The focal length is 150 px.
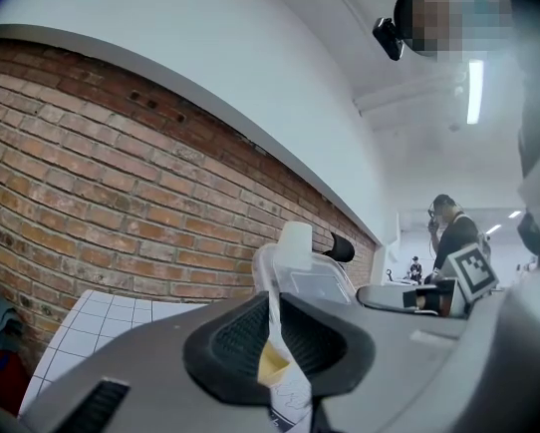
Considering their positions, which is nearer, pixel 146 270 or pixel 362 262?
pixel 146 270

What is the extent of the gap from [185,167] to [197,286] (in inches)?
17.01

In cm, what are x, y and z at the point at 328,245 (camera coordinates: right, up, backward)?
(45.3, -22.7, -111.1)

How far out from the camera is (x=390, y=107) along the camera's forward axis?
1324 millimetres

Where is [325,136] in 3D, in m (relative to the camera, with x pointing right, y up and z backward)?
(0.339, 0.495, -0.835)

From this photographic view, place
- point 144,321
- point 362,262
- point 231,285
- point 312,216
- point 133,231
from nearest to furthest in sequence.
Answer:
1. point 144,321
2. point 133,231
3. point 231,285
4. point 312,216
5. point 362,262

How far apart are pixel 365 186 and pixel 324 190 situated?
793mm

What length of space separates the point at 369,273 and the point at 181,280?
257.7cm

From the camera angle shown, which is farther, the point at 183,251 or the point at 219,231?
the point at 219,231

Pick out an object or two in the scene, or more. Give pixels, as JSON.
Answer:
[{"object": "box", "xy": [310, 284]}]

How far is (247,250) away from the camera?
0.635m

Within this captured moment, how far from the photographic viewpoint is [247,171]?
2.104 ft

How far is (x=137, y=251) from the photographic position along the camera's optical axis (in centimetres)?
36.6

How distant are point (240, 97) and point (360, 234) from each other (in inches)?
71.13

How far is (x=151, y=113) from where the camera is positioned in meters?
0.378

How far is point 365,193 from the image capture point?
1350mm

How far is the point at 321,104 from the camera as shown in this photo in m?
0.841

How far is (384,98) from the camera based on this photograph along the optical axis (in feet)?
3.985
